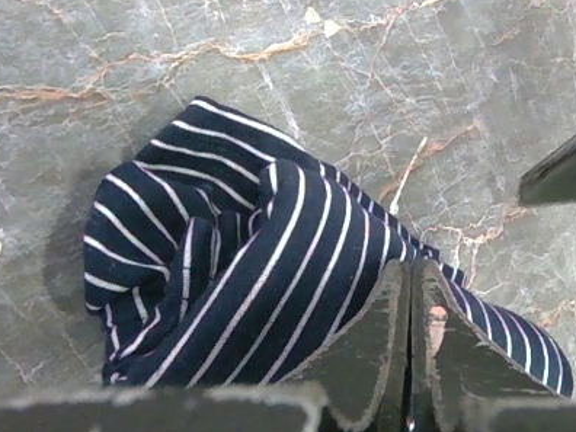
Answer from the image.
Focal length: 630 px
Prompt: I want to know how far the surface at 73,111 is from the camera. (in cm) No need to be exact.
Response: Around 15cm.

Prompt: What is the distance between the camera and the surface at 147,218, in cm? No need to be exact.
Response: Around 15cm.

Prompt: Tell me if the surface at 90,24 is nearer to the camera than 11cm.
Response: No.

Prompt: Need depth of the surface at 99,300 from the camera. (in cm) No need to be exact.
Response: Around 15cm.

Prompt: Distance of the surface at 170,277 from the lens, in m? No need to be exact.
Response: Around 0.14m.

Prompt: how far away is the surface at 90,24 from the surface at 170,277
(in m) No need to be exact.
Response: Around 0.06m.

